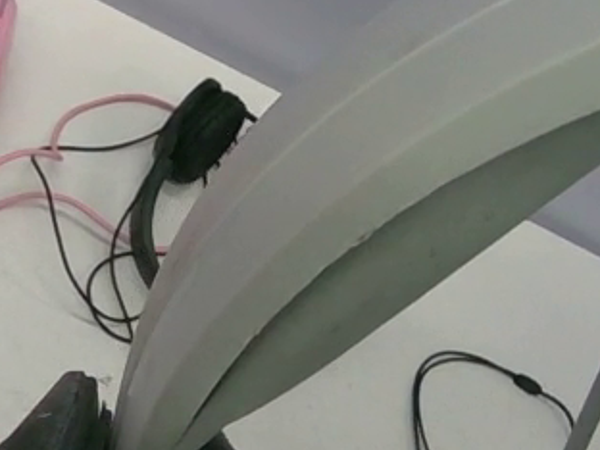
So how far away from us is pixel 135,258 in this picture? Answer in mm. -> 526 millimetres
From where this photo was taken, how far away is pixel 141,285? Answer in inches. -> 20.8 inches
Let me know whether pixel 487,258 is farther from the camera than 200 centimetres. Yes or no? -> No
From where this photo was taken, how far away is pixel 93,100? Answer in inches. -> 22.7 inches
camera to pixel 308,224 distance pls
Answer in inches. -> 3.5 inches
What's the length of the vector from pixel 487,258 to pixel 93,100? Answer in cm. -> 34.1 centimetres
